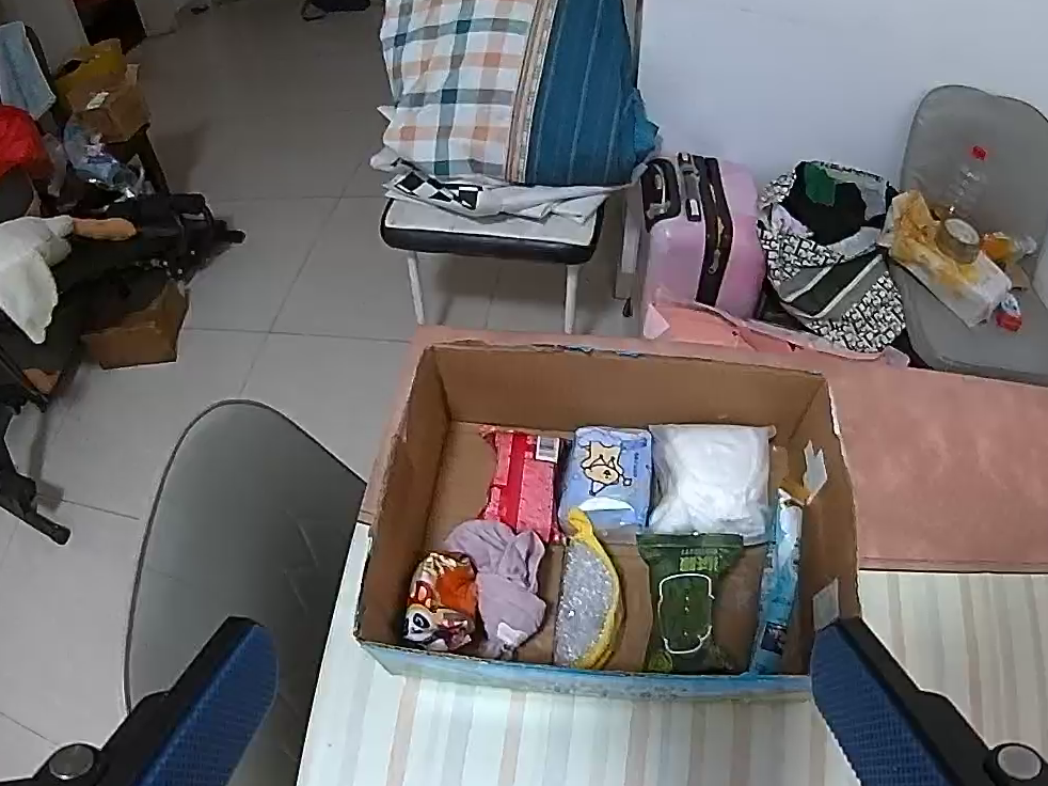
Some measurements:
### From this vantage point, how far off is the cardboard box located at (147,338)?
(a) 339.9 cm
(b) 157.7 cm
(b) 157.7 cm

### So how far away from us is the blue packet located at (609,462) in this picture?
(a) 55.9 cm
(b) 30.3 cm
(a) 55.9 cm

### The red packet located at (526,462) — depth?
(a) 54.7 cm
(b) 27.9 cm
(a) 54.7 cm

